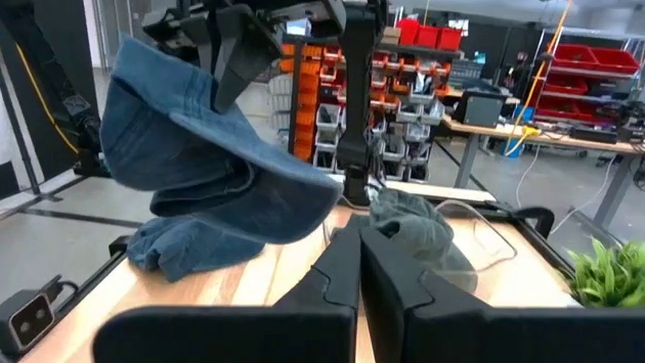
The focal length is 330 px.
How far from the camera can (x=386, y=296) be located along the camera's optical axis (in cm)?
6.9

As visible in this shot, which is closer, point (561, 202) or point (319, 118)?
point (319, 118)

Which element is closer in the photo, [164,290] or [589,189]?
[164,290]

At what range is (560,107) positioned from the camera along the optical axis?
407.1 cm

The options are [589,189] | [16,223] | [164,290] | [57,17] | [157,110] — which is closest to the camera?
[157,110]

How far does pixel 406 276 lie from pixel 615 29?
5.835 m

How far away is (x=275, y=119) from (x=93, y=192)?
1.442 m

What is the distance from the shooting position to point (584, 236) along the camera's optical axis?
7.974 ft

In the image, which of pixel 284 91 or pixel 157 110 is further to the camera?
pixel 284 91

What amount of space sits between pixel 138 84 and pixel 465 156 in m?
2.633

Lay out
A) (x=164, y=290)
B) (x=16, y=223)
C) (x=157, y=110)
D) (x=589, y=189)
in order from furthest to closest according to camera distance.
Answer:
(x=589, y=189)
(x=16, y=223)
(x=164, y=290)
(x=157, y=110)

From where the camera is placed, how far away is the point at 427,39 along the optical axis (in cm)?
202.9

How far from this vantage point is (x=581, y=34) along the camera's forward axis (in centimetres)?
411.2

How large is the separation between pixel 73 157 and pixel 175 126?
2.720 meters

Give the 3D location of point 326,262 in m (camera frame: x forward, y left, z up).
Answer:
(0.076, -0.001, -0.019)

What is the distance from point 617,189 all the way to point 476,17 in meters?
2.731

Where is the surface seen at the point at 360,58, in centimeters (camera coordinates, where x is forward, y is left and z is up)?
(57.1, -6.7, 21.3)

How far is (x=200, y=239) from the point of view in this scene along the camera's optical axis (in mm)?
479

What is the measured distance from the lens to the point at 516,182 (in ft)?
10.557

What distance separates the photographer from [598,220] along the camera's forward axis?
8.336ft

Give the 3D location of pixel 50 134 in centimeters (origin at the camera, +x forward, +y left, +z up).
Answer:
(214.8, 179.3, 31.1)

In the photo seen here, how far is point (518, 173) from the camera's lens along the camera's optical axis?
3.481 m

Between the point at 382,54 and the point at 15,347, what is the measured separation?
2.151m
